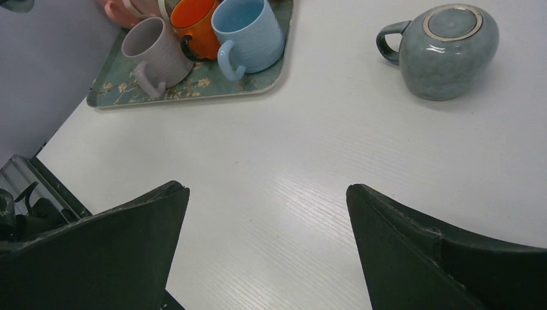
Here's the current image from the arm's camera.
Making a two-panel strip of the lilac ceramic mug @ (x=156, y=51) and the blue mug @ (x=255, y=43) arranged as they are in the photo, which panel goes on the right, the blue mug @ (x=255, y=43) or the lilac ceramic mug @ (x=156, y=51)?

the blue mug

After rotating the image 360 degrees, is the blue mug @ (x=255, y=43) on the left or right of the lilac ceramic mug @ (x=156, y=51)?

right

